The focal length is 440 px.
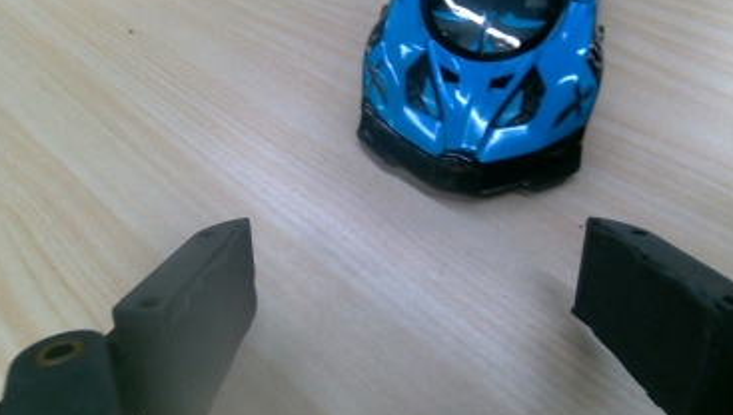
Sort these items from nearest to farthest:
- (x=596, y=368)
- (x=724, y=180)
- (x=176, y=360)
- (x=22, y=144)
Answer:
1. (x=176, y=360)
2. (x=596, y=368)
3. (x=724, y=180)
4. (x=22, y=144)

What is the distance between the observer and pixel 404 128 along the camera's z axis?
0.122 m

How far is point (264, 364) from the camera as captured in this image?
109 millimetres

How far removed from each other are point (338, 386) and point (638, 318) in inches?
2.63

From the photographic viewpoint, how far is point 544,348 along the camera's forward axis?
104mm

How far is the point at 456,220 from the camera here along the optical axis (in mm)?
124

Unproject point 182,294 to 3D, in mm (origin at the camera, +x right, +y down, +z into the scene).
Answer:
(-28, 13, 66)

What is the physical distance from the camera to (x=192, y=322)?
0.224 feet

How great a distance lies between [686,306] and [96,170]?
0.537 ft

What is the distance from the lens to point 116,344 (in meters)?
0.062

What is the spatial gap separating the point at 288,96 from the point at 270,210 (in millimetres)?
46

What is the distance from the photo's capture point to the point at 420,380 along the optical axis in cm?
10.3

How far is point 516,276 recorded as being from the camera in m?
0.114

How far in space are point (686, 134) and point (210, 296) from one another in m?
0.141

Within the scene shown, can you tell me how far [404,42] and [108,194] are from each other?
105 millimetres

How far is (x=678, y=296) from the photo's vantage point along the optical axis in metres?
0.063

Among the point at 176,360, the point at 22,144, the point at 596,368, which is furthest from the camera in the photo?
the point at 22,144

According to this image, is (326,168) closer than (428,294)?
No

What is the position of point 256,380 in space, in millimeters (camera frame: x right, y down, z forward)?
(-27, 43, 107)

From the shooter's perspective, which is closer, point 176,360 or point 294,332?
point 176,360

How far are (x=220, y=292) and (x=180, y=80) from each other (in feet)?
0.379

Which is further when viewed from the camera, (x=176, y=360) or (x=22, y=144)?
(x=22, y=144)

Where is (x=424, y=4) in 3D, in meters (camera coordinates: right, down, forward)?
(0.018, -0.062, 0.134)
